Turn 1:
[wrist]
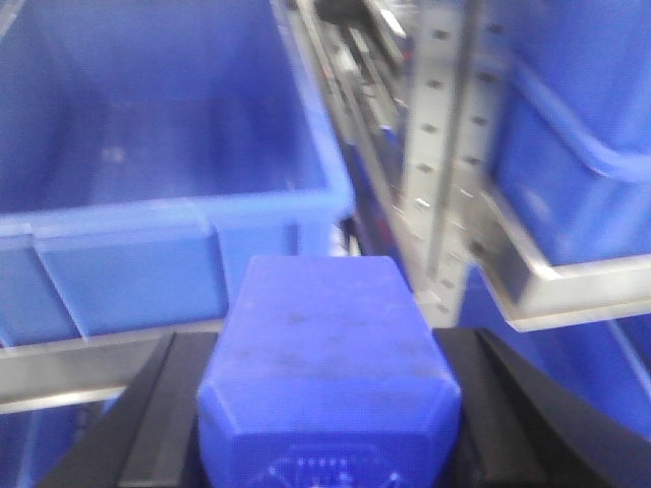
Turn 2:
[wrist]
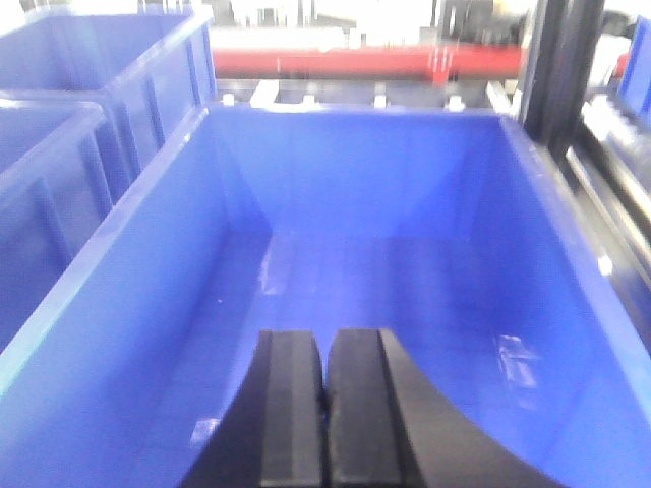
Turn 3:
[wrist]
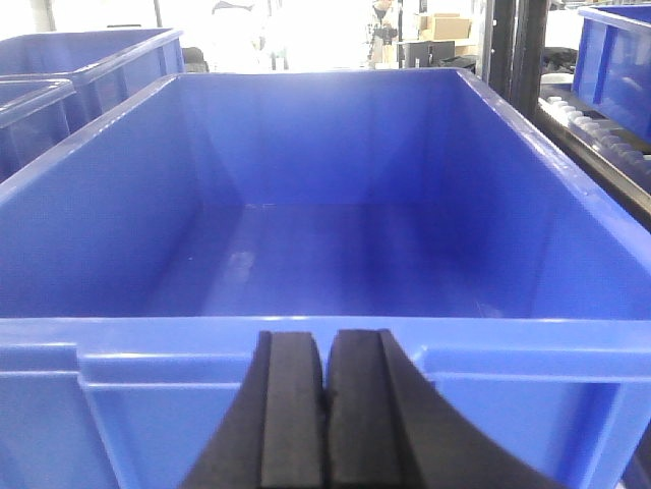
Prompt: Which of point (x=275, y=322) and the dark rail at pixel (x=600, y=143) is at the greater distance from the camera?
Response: The dark rail at pixel (x=600, y=143).

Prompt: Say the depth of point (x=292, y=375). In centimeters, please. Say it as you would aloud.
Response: Nine centimetres.

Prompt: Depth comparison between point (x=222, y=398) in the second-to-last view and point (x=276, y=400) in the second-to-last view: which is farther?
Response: Point (x=222, y=398) in the second-to-last view.

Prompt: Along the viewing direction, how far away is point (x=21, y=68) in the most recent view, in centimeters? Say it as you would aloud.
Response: One hundred one centimetres.

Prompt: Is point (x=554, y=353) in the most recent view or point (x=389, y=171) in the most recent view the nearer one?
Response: Point (x=554, y=353) in the most recent view.

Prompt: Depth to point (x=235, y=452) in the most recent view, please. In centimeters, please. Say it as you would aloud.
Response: Seven centimetres.

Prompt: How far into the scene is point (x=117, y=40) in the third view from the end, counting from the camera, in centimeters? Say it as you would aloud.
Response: Seventy-five centimetres.

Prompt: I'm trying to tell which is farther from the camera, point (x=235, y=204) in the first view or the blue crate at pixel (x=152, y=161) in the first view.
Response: The blue crate at pixel (x=152, y=161) in the first view.

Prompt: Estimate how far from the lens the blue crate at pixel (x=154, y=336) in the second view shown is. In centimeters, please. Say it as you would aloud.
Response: Forty-three centimetres.

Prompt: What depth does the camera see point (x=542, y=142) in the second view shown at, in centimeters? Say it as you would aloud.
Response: Eighty-three centimetres.

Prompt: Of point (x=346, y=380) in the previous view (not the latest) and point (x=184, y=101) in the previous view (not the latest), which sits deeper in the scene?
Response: Point (x=184, y=101) in the previous view (not the latest).

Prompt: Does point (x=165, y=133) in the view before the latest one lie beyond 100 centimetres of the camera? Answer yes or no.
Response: No.

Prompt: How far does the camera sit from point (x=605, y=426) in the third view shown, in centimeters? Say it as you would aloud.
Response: Nineteen centimetres.

